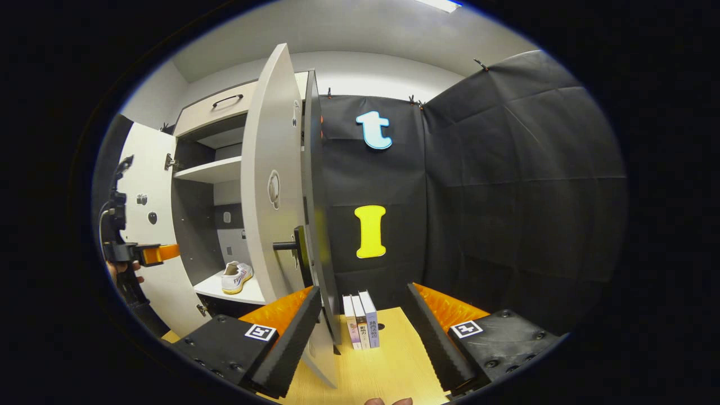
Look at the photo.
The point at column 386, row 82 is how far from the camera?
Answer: The point at column 386, row 82 sits about 100.7 cm away.
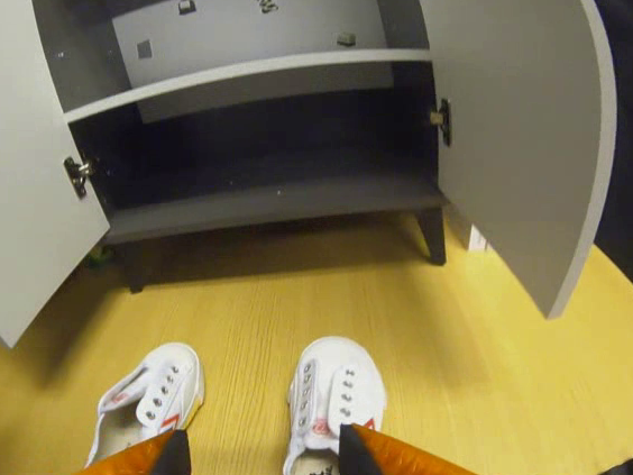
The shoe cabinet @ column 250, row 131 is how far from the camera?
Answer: The shoe cabinet @ column 250, row 131 sits about 67.4 cm away.
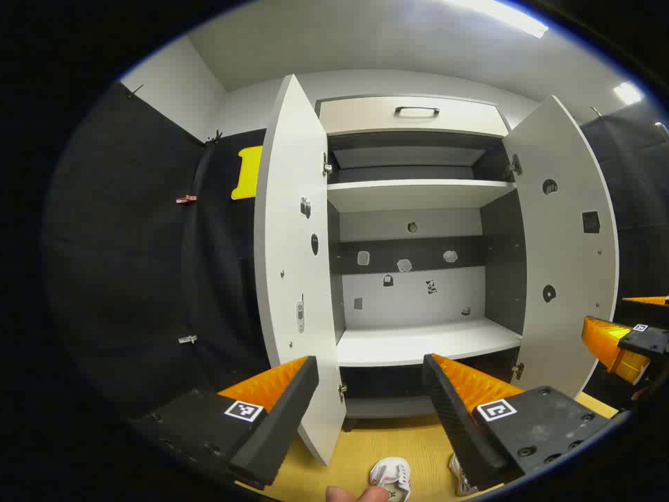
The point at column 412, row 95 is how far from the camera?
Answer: The point at column 412, row 95 sits about 44.4 cm away.
